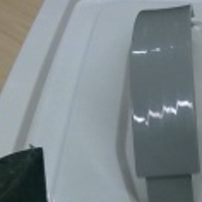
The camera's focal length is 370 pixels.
What depth would a depth sensor at the camera report for point (x=0, y=195)? (in cm) No need to be exact.
7 cm

For this image, is point (x=101, y=165) less than 40 cm away from the camera? Write 1 for yes and 0 for no.
1

What distance separates point (x=12, y=177) from the camera? (in cm) No need to be exact.
8 cm

depth from camera for point (x=78, y=28)
(in cm) No need to be exact.
26 cm

Could you work out the distance between point (x=0, y=195) and point (x=93, y=21)? (in cm) No need to be exact.
20 cm

